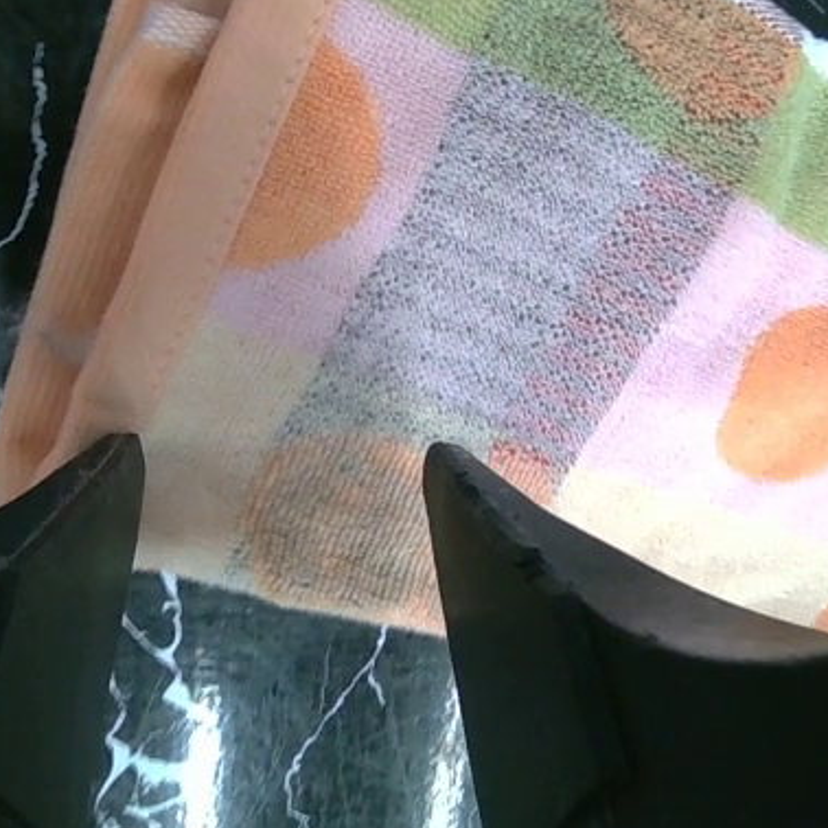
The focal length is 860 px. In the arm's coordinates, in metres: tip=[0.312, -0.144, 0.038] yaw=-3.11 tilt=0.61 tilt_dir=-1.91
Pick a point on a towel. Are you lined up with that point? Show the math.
Towel: at (452, 154)
Spot straight below the gripper: (272, 448)
Offset right in the picture: about 0.032 m
Offset up in the picture: about 0.052 m
Picture right, in the arm's axes = (cos(yaw), sin(yaw)) = (cos(-3.11), sin(-3.11)) = (-1.000, -0.032)
Picture up, in the arm's axes = (-sin(yaw), cos(yaw)) = (0.032, -1.000)
Move = offset right * picture right + offset up * picture up = 0.032 * (-1.000, -0.032) + 0.052 * (0.032, -1.000) = (-0.030, -0.053) m
New position = tip + move = (0.312, -0.144) + (-0.030, -0.053) = (0.282, -0.197) m
Distance to move = sqrt((-0.030)^2 + (-0.053)^2) = 0.061 m
Lined up (within 0.02 m)? 0.061 >= 0.02, so no
